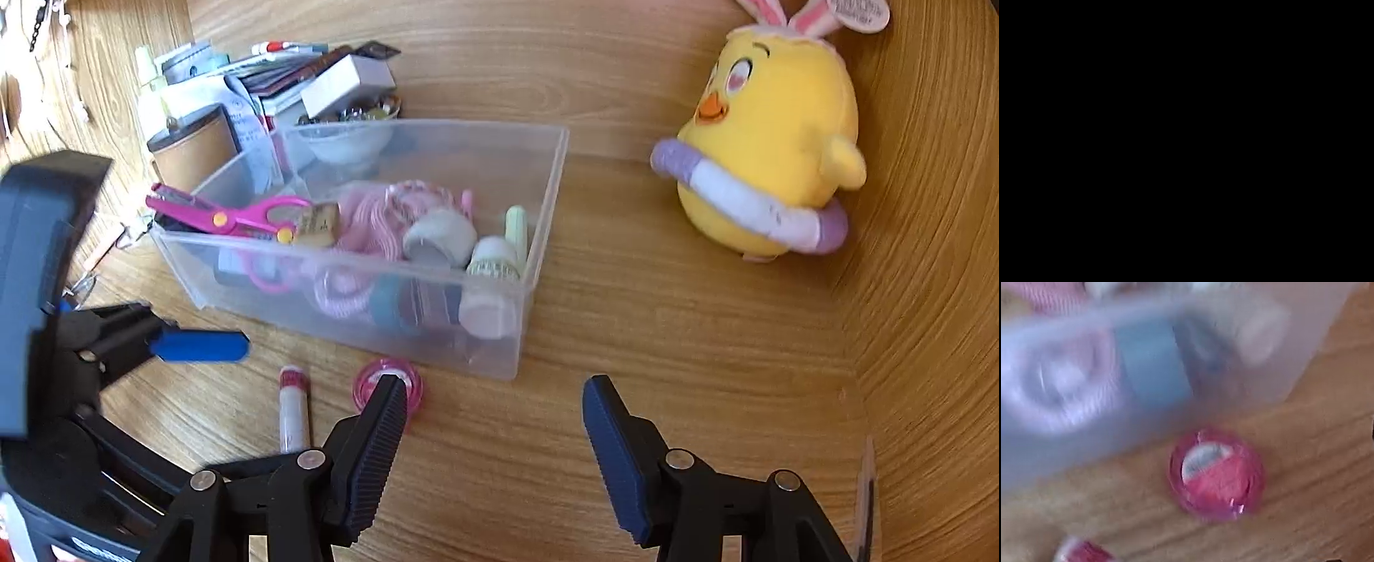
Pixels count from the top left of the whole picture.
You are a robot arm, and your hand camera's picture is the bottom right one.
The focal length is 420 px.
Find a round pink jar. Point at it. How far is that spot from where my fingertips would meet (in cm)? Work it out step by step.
Where the fingertips would meet: at (1151, 561), depth ≈ 13.1 cm
Round pink jar: at (1215, 474), depth ≈ 15.0 cm
Forward = object depth − fingertip depth = 15.0 − 13.1 = 1.9 cm
Right of the fingertips ≈ 2.3 cm
Down from the fingertips ≈ -2.7 cm
Distance = √(forward² + right² + down²) = √(1.9² + 2.3² + (-2.7)²) = 4.0 cm
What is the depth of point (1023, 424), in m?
0.119
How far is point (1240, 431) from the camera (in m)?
0.176
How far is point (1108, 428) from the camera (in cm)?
14.3
